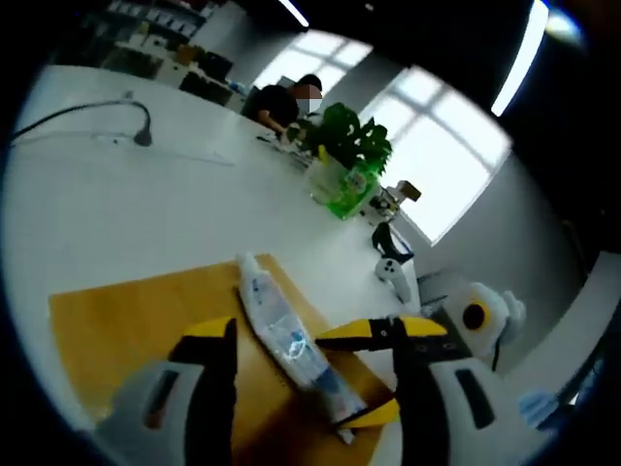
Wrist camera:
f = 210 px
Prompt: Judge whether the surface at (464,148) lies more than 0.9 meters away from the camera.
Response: yep

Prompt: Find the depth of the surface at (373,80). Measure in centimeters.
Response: 213.4 centimeters

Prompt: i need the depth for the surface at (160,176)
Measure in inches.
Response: 7.9 inches

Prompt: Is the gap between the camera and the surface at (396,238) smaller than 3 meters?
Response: yep

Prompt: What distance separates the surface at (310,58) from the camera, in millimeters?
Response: 2553 millimeters

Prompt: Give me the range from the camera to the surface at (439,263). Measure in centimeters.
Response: 197.9 centimeters

